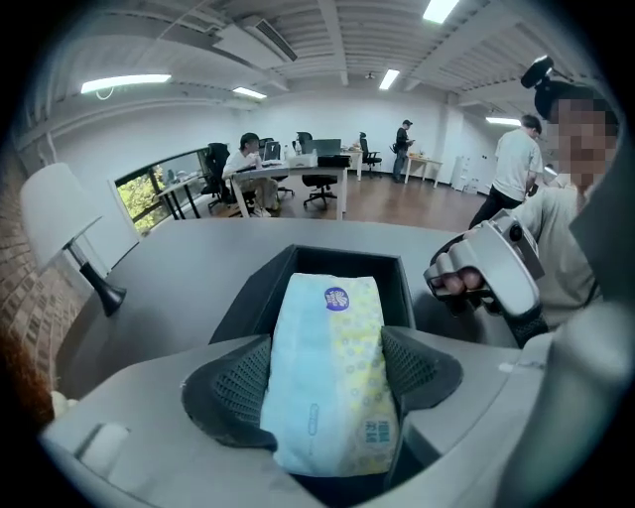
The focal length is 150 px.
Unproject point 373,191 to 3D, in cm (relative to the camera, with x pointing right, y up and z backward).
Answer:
(106.3, 124.8, -271.1)

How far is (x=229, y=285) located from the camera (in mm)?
280

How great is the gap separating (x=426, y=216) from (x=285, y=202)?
227.5 centimetres

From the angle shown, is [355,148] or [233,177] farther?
[355,148]

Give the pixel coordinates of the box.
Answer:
(248,298)

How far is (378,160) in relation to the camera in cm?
324.3

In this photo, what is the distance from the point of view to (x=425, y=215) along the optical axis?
2013 millimetres

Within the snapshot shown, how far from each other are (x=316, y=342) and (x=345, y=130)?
459.2 cm

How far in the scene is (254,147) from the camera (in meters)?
1.421

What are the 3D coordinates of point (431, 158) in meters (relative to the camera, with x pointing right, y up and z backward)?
(3.081, 2.689, -3.125)

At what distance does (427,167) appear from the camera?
3245 mm

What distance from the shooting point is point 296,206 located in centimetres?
227.6

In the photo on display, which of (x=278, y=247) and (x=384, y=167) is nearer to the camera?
(x=278, y=247)

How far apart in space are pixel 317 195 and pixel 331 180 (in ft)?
1.481

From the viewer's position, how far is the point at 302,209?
7.144 feet

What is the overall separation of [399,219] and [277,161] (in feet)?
5.630

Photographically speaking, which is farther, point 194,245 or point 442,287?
point 194,245

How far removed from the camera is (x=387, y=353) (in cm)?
7.9

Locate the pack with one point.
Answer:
[332,327]
